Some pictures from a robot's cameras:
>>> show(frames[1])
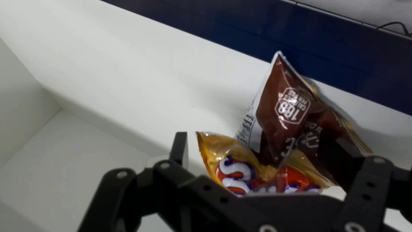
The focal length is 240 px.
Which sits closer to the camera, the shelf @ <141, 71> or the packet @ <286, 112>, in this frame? the packet
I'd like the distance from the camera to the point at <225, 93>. 20.9 centimeters
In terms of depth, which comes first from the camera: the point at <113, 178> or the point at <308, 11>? the point at <113, 178>
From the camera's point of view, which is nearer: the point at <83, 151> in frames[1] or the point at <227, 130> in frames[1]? the point at <227, 130> in frames[1]
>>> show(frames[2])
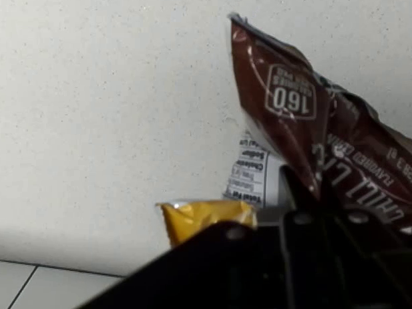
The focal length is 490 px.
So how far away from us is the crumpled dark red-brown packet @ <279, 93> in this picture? 15.4 centimeters
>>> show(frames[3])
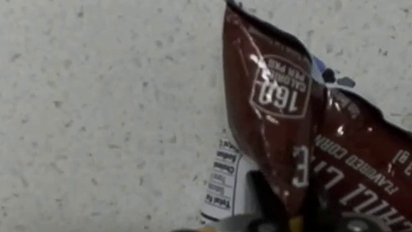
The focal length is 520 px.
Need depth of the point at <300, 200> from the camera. 14.9 centimeters
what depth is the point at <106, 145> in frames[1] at 47.6 centimeters
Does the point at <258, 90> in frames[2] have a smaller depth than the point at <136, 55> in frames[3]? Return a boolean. true
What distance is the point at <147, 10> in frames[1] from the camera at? 18.7 centimeters
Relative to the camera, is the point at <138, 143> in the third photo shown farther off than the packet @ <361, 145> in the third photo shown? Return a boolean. true
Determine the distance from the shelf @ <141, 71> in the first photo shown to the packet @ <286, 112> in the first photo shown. 15.4 centimeters
